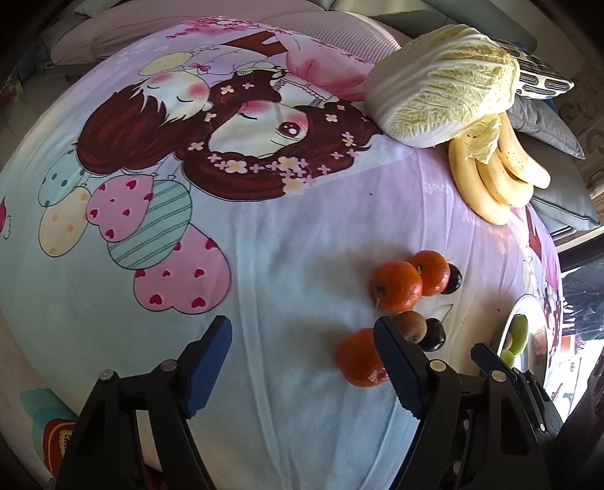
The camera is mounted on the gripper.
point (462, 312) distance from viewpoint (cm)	18.3
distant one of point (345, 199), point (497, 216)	point (497, 216)
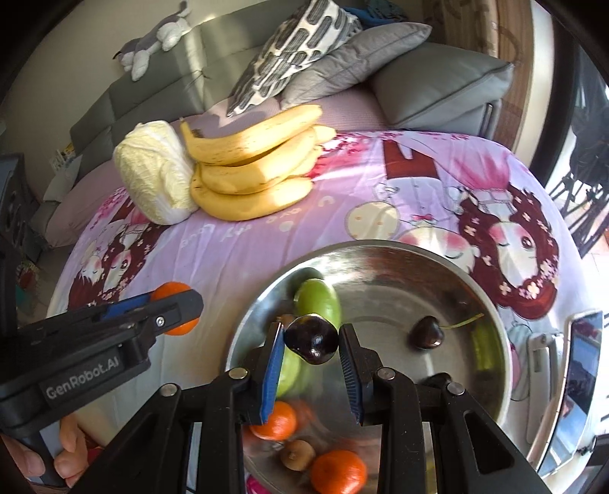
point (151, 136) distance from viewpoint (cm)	20.3
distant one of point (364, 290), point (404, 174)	point (404, 174)
